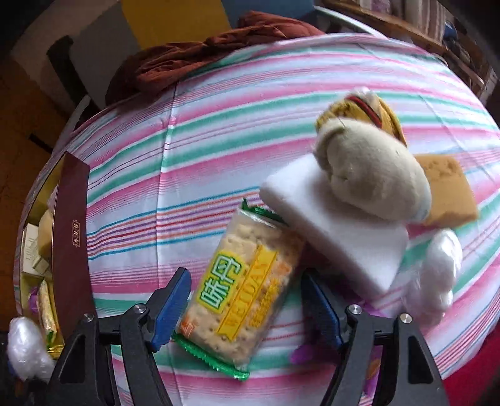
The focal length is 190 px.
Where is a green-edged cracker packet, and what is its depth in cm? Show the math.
Position in the image: (240, 290)
Opposite edges: (207, 266), (280, 303)
Apparent size = sqrt((280 - 207)**2 + (303 - 266)**2) = 82 px
Real size ~ 4.8 cm
Distance from the camera = focal length * real size / apparent size = 190 * 4.8 / 82 = 11.1 cm
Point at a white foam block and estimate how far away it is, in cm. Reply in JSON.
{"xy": [337, 225], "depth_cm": 9.4}
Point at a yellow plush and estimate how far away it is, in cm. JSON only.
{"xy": [359, 109], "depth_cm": 9.9}
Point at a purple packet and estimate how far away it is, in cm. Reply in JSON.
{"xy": [303, 353], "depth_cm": 9.7}
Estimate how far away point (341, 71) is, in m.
0.18
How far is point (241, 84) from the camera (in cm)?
20.1
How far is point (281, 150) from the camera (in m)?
0.15
